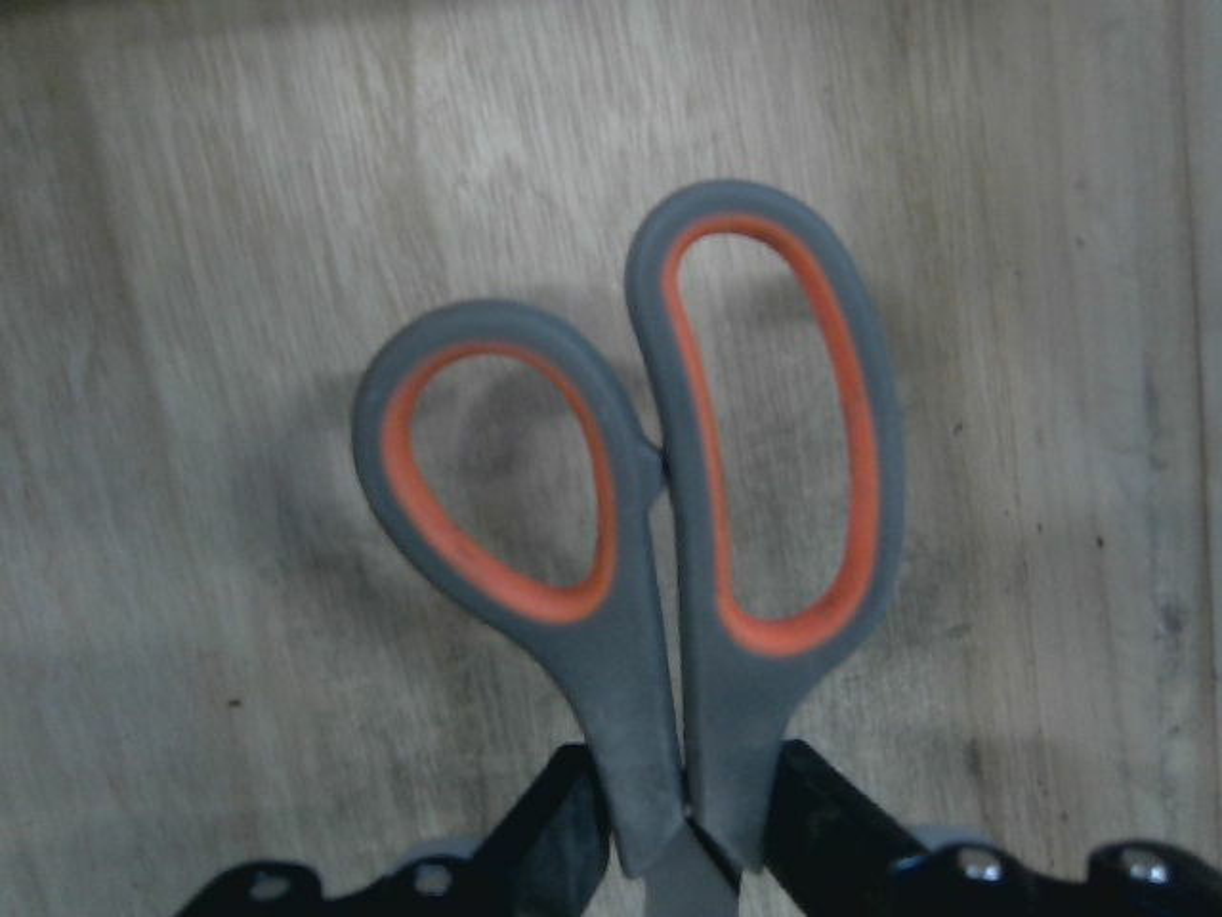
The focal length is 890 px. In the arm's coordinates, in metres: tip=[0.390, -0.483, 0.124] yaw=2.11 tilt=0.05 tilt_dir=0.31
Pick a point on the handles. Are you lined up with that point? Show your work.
Handles: pixel (648, 650)
Going straight down, the gripper lands at: (680, 778)
Gap right in the image ≈ -0.006 m
Gap up in the image ≈ 0.034 m
Image right, in the arm's axes = (cos(yaw), sin(yaw)) = (cos(2.11), sin(2.11)) = (-0.513, 0.858)
Image up, in the arm's axes = (-sin(yaw), cos(yaw)) = (-0.858, -0.513)
Move = gap right * image right + gap up * image up = -0.006 * (-0.513, 0.858) + 0.034 * (-0.858, -0.513) = (-0.026, -0.023) m
Target = tip + move = (0.390, -0.483) + (-0.026, -0.023) = (0.364, -0.506) m
Distance to move = sqrt((-0.026)^2 + (-0.023)^2) = 0.035 m
Lined up (within 0.02 m)? 0.035 >= 0.02, so no
